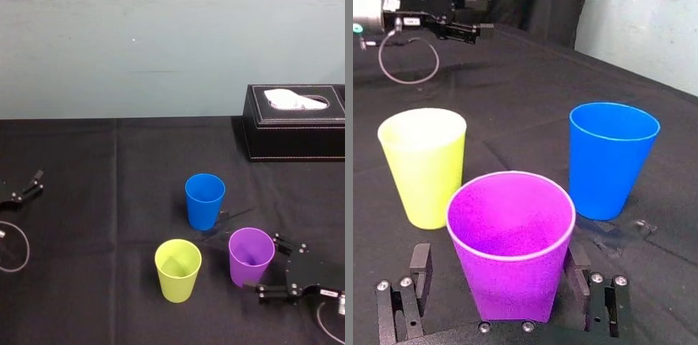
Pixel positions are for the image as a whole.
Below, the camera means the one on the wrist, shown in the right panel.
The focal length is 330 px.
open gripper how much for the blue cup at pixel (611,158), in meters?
I'd say 0.054 m.
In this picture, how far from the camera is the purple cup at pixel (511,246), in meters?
Around 0.191 m.
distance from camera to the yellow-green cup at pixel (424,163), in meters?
Approximately 0.217 m.
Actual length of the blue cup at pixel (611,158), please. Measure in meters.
I'd put the blue cup at pixel (611,158) at 0.094 m.
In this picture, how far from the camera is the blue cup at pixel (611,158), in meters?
About 0.226 m.
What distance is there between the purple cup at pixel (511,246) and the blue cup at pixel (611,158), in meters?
It comes to 0.095 m.
